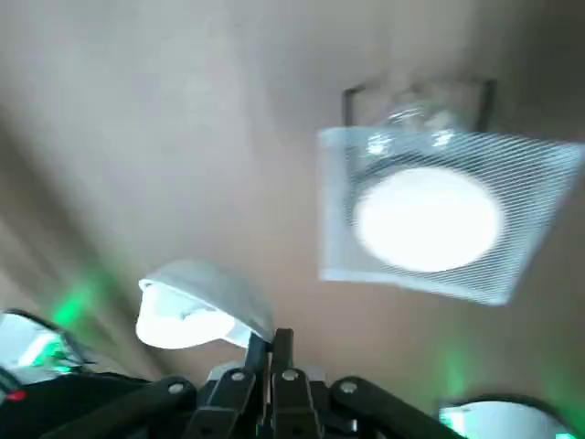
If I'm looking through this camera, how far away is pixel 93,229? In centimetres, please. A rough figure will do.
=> Somewhere near 53 centimetres.
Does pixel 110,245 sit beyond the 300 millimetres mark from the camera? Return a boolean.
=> True
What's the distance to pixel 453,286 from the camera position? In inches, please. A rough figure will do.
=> It's roughly 10 inches from the lens.
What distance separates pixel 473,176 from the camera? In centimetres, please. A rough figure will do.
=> Approximately 19 centimetres.
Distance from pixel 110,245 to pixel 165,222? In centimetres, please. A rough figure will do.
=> 14 centimetres or so.
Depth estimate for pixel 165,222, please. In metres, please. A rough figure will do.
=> Maybe 0.48 metres.
